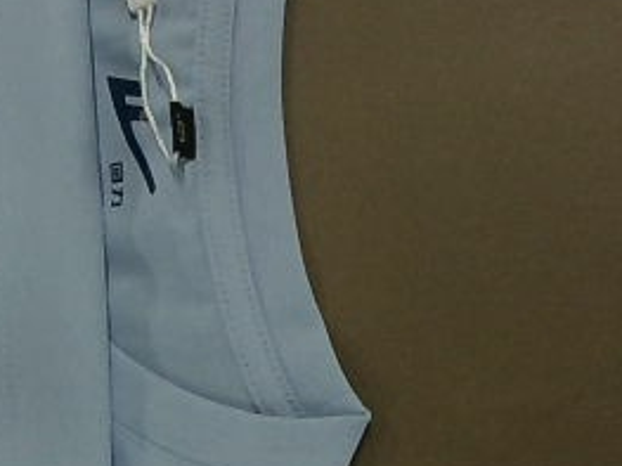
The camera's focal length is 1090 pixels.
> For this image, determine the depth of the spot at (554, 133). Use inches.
10.9 inches.
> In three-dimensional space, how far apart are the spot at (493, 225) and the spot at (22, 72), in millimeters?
141 millimeters.
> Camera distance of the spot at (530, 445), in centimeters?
26.6 centimeters.
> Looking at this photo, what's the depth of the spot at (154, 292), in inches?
11.5 inches.
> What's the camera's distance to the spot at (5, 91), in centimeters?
31.2 centimeters.
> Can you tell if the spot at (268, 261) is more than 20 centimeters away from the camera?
Yes.
